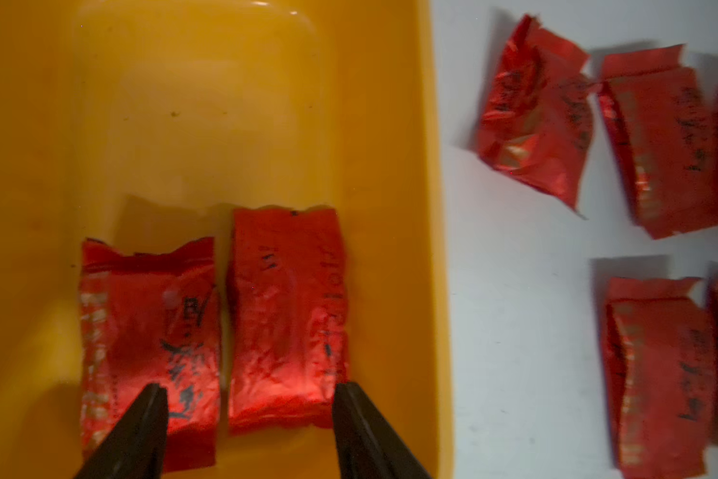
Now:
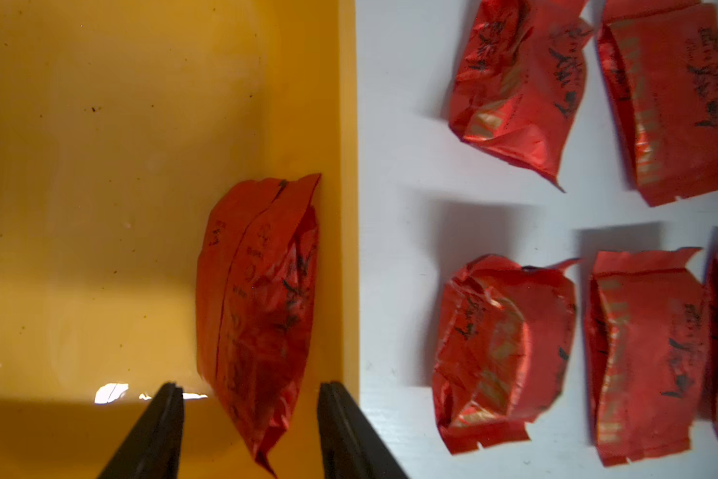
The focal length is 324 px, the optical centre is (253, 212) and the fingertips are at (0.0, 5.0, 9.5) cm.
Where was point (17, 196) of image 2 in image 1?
[100, 190]
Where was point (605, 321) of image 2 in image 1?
[621, 343]
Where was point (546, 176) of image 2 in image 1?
[567, 204]
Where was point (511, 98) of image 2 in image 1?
[535, 135]
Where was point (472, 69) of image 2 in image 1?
[496, 110]
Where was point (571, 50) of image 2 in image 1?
[579, 98]
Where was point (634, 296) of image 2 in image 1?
[646, 321]
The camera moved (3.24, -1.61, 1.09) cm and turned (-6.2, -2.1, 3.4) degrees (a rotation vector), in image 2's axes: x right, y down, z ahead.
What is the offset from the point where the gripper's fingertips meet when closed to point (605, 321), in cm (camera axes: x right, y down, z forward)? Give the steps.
Match in image 1: (621, 343)
Lens distortion: small
Without the rotation = (621, 343) rotated by (6.2, 2.1, -3.4) degrees = (642, 286)
Parallax in x = 642 - 605 = 37 px
Pixels from centre = 642 - 253 = 389 px
Depth = (focal length × move right - pixels from centre × move ahead) / parallax = (324 × 3.24 - 389 × 1.09) / 37 = (1049.76 - 424.01) / 37 = 625.75 / 37 = 16.9 cm
Right of the camera ≈ 18.4 cm
Down from the camera ≈ 5.4 cm
Offset = (right, down, depth) - fingertips = (18.4, 5.4, 16.9) - (0.0, 5.0, 9.5) = (18.4, 0.4, 7.4) cm
Would closing now pinch that exact spot? no
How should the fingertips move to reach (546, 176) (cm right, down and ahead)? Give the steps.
Match in image 1: (567, 204)
Lens distortion: small
Without the rotation = (567, 204) rotated by (6.2, 2.1, -3.4) degrees = (593, 148)
Parallax in x = 593 - 546 = 47 px
Pixels from centre = 593 - 253 = 340 px
Depth = (focal length × move right - pixels from centre × move ahead) / parallax = (324 × 3.24 - 340 × 1.09) / 47 = (1049.76 - 370.6) / 47 = 679.16 / 47 = 14.5 cm
Right of the camera = (x - centre x) × depth / focal length = (546 - 253) × 14.5 / 324 = 13.1 cm
Down from the camera = (y - centre y) × depth / focal length = (176 - 212) × 14.5 / 324 = -1.6 cm
Offset = (right, down, depth) - fingertips = (13.1, -1.6, 14.5) - (0.0, 5.0, 9.5) = (13.1, -6.6, 5.0) cm
Would closing now pinch that exact spot? no
